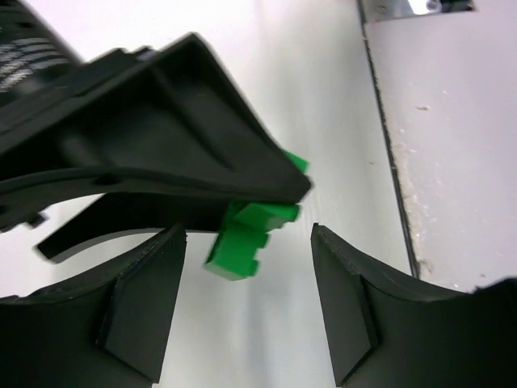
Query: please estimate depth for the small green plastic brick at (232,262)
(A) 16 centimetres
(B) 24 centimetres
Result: (A)
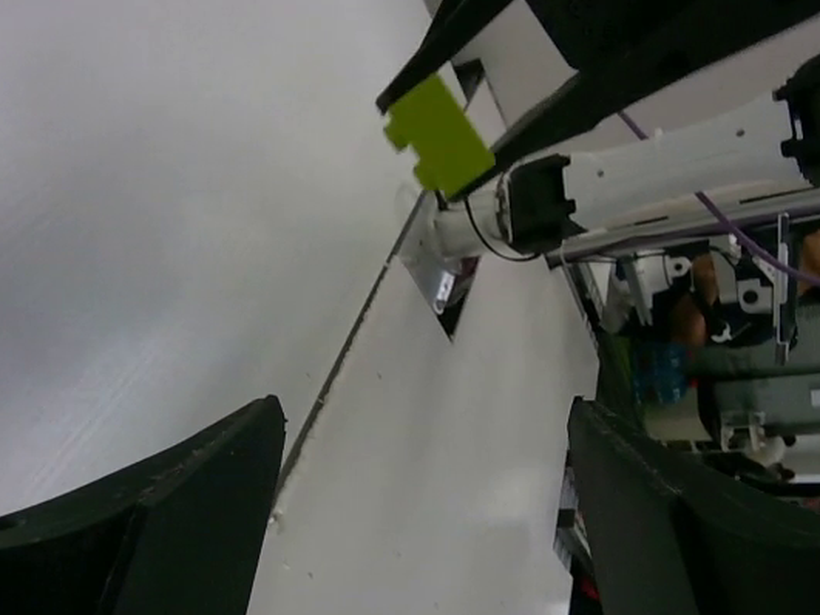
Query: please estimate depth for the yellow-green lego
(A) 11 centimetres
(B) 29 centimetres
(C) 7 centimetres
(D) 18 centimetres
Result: (D)
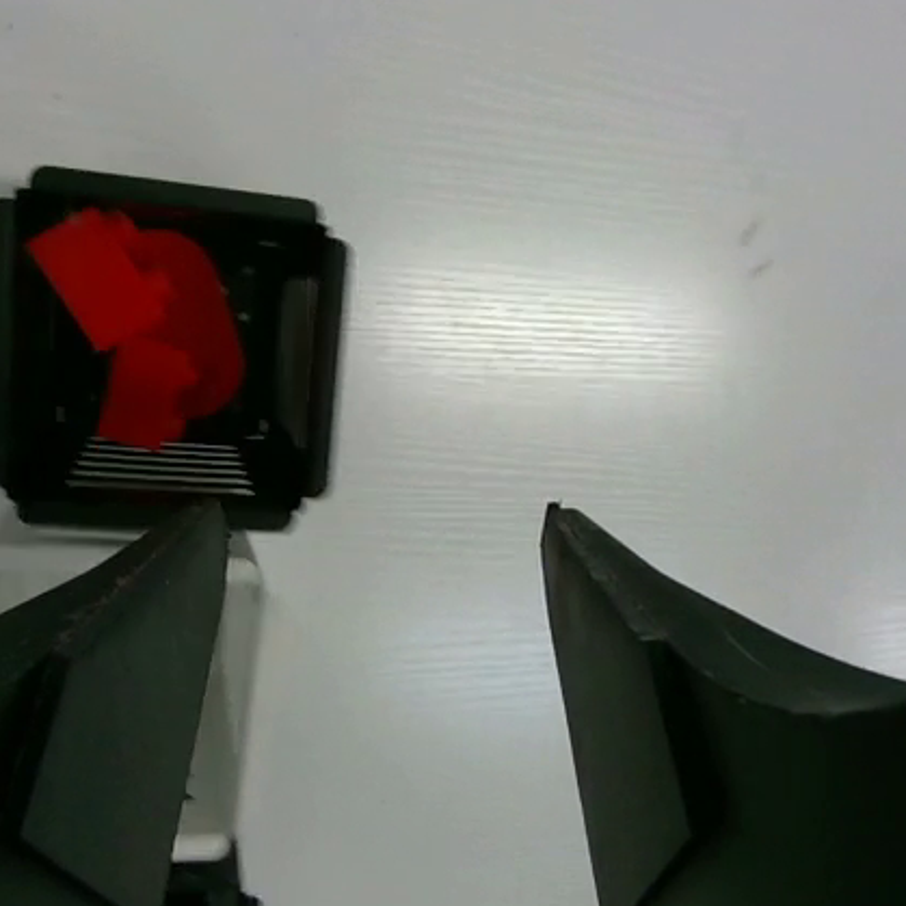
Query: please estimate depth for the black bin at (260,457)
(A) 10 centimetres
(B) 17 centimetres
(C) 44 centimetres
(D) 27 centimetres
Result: (D)
